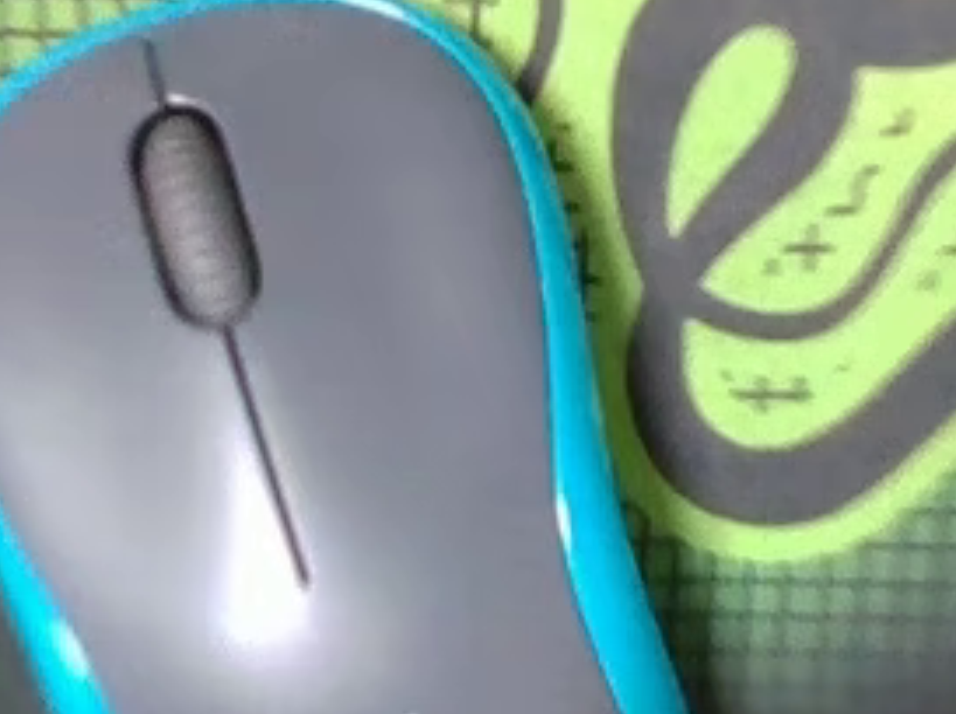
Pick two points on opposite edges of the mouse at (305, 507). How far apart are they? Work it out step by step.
Actual span ≈ 5.4 cm
Opposite edges: (8, 607), (599, 410)
Span in the image = √((599 - 8)² + (607 - 410)²) = 623 px
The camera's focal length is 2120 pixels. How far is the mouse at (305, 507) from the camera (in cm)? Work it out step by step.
Depth = focal length · actual span / span in the image = 2120 · 5.4 / 623 = 18.4 cm
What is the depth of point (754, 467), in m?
0.206
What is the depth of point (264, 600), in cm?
17.5
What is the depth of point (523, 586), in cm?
17.6
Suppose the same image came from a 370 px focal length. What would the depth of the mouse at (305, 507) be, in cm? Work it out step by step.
Depth = focal length · actual span / span in the image = 370 · 5.4 / 623 = 3.2 cm
